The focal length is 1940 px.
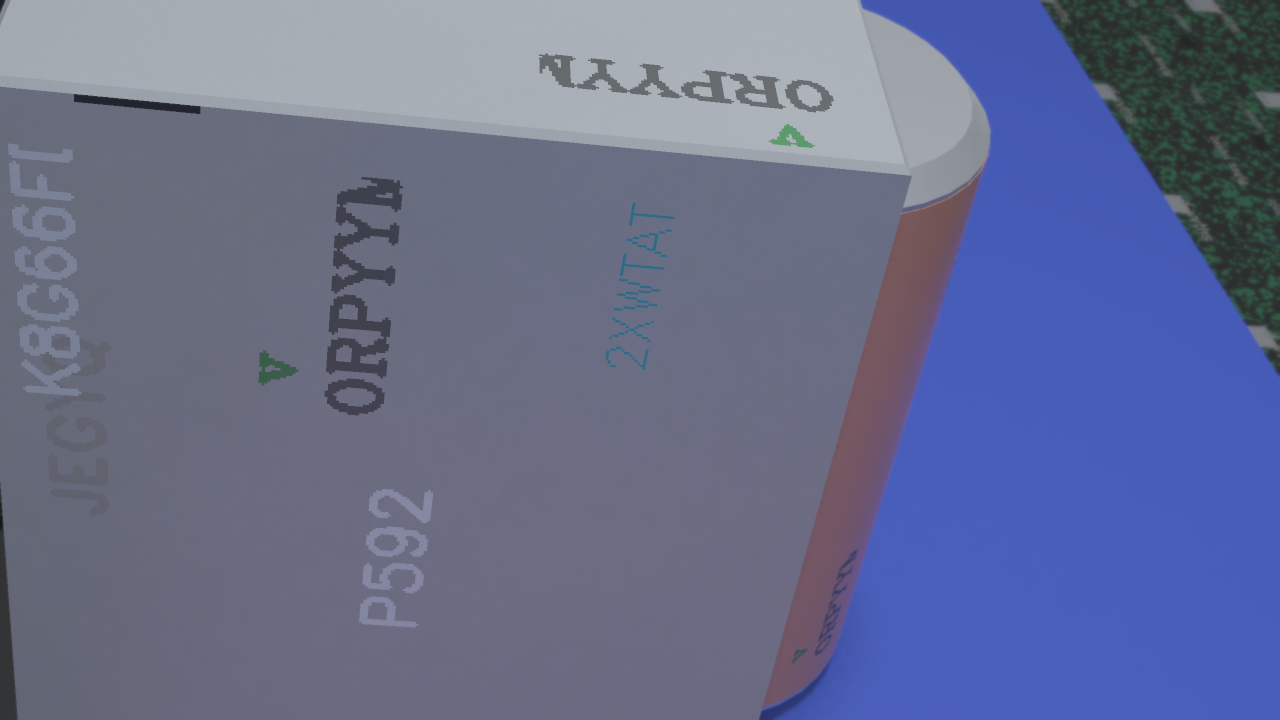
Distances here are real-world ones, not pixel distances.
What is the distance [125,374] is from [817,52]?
8.4 cm

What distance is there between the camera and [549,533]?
0.755 ft

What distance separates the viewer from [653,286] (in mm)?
208

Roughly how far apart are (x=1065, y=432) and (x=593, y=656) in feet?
0.76

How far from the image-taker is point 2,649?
0.35 metres

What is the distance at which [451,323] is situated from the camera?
0.21m

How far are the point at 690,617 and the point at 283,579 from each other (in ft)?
0.16

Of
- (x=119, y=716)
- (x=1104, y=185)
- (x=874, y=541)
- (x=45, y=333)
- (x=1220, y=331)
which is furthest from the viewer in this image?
(x=1104, y=185)

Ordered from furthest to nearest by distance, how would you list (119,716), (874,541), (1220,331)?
1. (1220,331)
2. (874,541)
3. (119,716)

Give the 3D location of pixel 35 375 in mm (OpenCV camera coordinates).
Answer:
(-66, 2, 211)

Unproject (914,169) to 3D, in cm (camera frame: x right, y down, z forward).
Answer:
(4.2, -2.9, 29.4)

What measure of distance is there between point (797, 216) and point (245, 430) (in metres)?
0.07

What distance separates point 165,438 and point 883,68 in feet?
0.48

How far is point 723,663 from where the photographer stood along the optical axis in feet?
0.81

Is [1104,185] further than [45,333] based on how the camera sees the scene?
Yes

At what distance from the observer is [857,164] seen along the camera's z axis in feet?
0.66

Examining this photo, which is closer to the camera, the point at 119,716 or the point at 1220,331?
the point at 119,716

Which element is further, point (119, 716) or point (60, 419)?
point (119, 716)

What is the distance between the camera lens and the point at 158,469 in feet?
0.72

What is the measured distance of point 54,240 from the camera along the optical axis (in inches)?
7.88

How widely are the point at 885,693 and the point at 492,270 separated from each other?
0.20 meters

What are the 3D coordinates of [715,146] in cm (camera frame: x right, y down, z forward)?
(0.8, -2.2, 19.8)

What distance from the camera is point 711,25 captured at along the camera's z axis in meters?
0.22
